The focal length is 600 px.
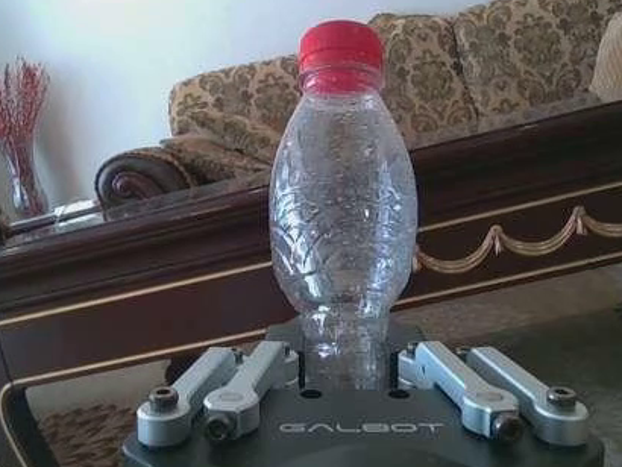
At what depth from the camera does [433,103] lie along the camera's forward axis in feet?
7.975

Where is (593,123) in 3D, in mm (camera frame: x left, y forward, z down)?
(-349, 722, -136)

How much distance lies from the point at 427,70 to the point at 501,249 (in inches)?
71.38

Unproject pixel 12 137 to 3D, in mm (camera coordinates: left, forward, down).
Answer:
(1409, 2778, -457)

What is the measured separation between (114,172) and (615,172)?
1635mm

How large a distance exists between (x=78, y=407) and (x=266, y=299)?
1.065 metres

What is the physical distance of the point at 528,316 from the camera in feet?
4.873

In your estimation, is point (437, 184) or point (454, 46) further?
point (454, 46)

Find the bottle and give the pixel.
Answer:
(342,214)

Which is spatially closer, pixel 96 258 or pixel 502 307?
pixel 96 258

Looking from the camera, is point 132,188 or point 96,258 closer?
point 96,258

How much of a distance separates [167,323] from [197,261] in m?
0.103

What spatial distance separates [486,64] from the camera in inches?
94.04

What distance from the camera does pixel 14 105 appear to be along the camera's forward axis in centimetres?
280.0

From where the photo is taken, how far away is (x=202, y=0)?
2767mm

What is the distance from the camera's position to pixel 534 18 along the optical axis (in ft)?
7.719

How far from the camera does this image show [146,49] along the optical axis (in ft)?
9.285

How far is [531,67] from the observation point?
2349mm
